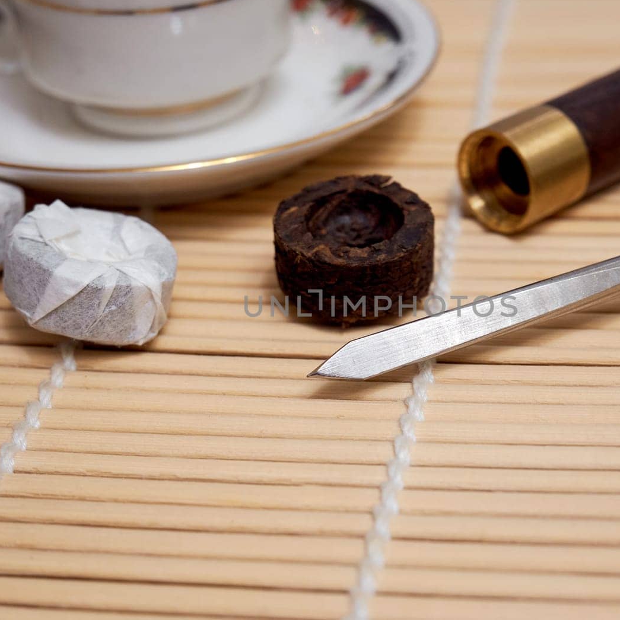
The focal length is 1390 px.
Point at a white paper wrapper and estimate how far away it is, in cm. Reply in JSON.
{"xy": [90, 274], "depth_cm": 22.3}
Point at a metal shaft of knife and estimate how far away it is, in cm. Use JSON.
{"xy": [511, 310], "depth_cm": 22.5}
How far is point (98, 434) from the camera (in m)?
0.223
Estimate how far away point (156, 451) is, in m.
0.219
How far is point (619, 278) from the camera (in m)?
0.229
